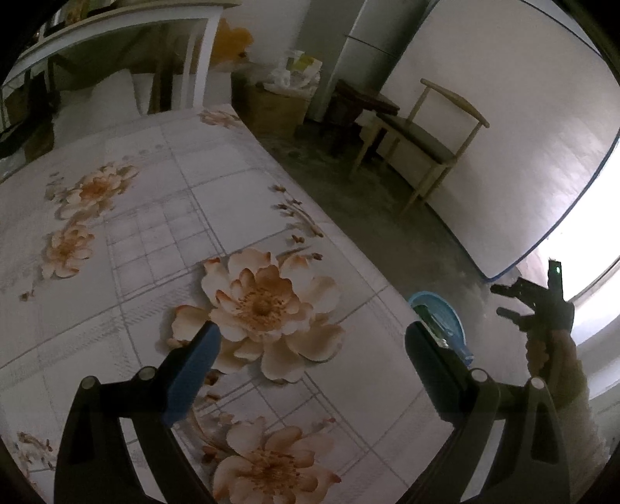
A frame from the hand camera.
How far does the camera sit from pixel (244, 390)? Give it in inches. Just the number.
5.4
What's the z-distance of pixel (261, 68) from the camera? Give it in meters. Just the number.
1.050
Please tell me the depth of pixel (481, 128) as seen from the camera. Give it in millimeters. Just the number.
897
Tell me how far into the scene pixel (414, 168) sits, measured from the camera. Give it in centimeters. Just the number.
133.0
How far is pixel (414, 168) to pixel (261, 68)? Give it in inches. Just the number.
44.5
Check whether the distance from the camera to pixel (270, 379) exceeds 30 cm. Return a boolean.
false
